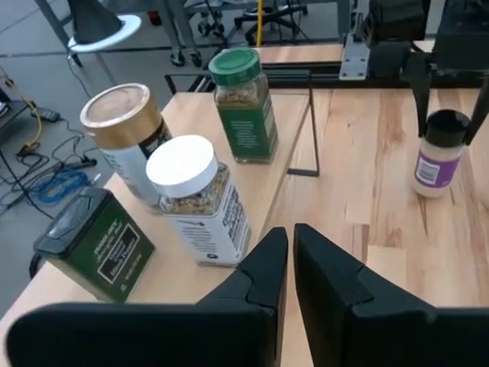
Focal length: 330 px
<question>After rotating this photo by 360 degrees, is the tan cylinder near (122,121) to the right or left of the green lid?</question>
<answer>left</answer>
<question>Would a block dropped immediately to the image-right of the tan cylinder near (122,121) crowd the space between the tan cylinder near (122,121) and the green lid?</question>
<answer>yes</answer>
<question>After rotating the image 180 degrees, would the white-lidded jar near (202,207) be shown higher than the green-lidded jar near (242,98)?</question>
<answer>yes</answer>
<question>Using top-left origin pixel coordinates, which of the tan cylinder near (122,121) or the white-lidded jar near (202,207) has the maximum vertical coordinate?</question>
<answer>the white-lidded jar</answer>
